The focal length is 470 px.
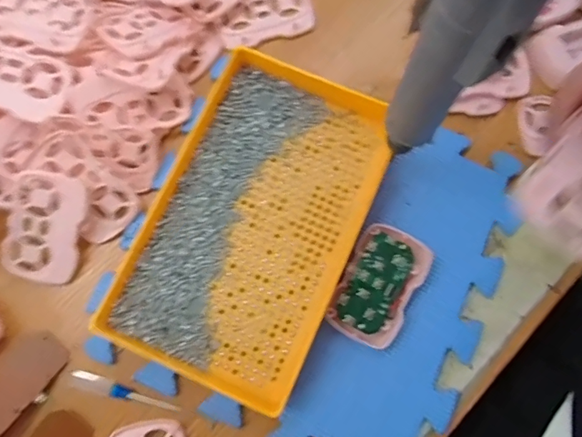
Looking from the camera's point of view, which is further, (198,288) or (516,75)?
(516,75)

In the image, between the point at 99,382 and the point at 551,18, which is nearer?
the point at 99,382

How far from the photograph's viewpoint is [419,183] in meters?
0.393

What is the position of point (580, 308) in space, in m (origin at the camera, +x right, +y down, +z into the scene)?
(0.273, 0.085, 0.447)

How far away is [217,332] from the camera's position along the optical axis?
0.356m

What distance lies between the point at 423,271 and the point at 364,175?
8.9 cm

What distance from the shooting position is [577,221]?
261mm

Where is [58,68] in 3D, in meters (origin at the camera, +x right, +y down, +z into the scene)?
(-0.184, -0.118, 0.375)

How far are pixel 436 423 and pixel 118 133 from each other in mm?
331

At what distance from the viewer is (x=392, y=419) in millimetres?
356

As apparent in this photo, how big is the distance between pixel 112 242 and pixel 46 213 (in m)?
0.054

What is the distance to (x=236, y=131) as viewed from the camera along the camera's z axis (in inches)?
15.20

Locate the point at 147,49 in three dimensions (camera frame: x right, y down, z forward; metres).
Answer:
(-0.118, -0.139, 0.389)

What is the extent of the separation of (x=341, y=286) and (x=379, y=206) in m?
0.076

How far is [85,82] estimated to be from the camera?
0.381 m

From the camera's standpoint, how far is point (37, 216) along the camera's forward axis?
368mm

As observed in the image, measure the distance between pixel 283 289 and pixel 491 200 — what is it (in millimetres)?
187

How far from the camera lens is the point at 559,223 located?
0.262 meters

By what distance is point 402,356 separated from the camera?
0.361 meters

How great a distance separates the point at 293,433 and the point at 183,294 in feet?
0.428

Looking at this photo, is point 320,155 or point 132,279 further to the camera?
point 320,155
